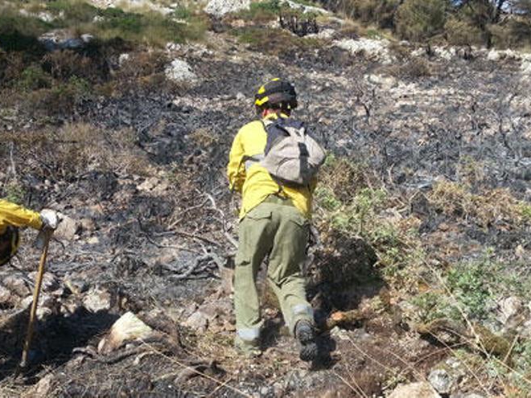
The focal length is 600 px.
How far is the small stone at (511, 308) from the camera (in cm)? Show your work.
Opposite edges: (498, 319), (520, 299)
Physical size: about 15.1 cm
Size in the image = sqrt((520 - 498)^2 + (319 - 299)^2) = 30 px
Distance from the camera = focal length * physical size / size in the image = 600 * 15.1 / 30 = 302.0 cm
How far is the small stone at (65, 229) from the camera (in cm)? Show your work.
Opposite edges: (71, 217), (61, 239)
Physical size: about 20.2 cm
Size in the image = sqrt((71 - 61)^2 + (239 - 217)^2) = 24 px
Distance from the camera = focal length * physical size / size in the image = 600 * 20.2 / 24 = 505.0 cm
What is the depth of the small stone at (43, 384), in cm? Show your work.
Opposite edges: (54, 375), (36, 395)
Physical size: about 13.8 cm
Size in the image = sqrt((54 - 36)^2 + (395 - 375)^2) = 27 px
Distance from the camera = focal length * physical size / size in the image = 600 * 13.8 / 27 = 306.7 cm
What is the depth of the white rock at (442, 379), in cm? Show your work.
Opposite edges: (431, 371), (451, 391)
Physical size: about 12.6 cm
Size in the image = sqrt((451 - 431)^2 + (391 - 371)^2) = 28 px
Distance from the camera = focal length * physical size / size in the image = 600 * 12.6 / 28 = 270.0 cm
